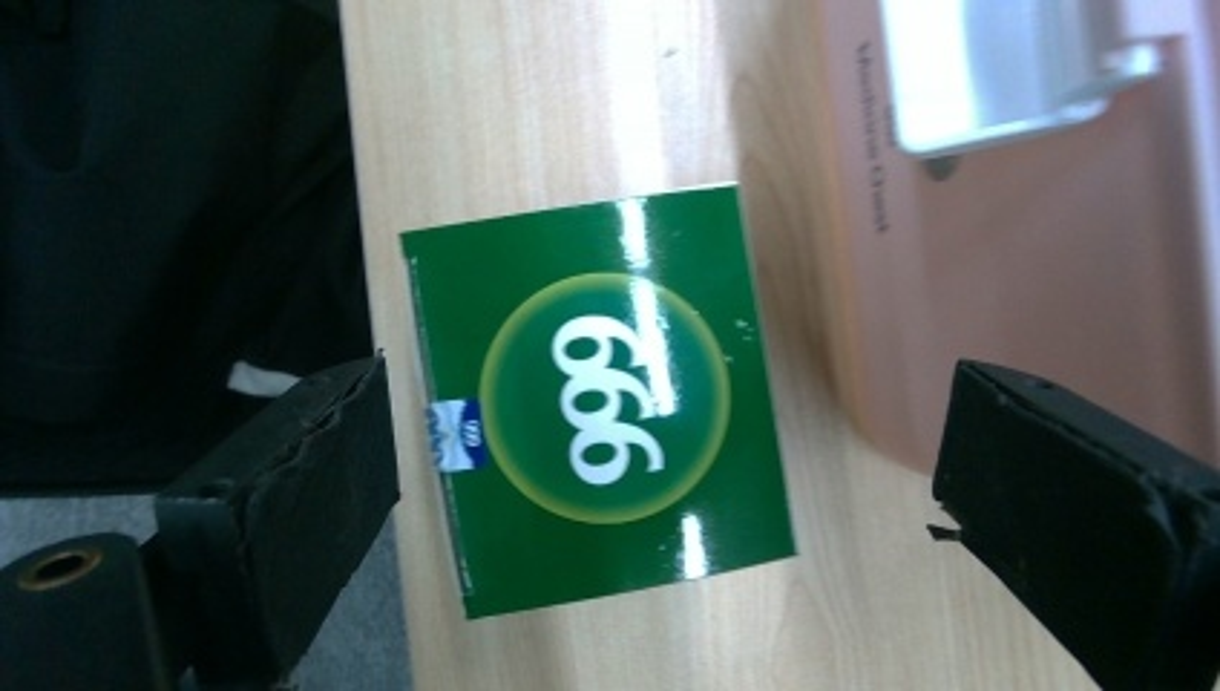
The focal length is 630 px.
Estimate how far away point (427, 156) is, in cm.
21.5
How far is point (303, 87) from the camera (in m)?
0.235
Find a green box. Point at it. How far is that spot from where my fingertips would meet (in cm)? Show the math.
Where the fingertips would meet: pixel (658, 381), depth ≈ 11.2 cm
Green box: pixel (602, 421), depth ≈ 13.6 cm
Ahead = object depth - fingertip depth = 13.6 - 11.2 = 2.4 cm
Right of the fingertips ≈ -1.0 cm
Down from the fingertips ≈ 1.0 cm
Distance = √(ahead² + right² + down²) = √(2.4² + (-1.0)² + 1.0²) = 2.8 cm
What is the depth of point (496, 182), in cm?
21.6
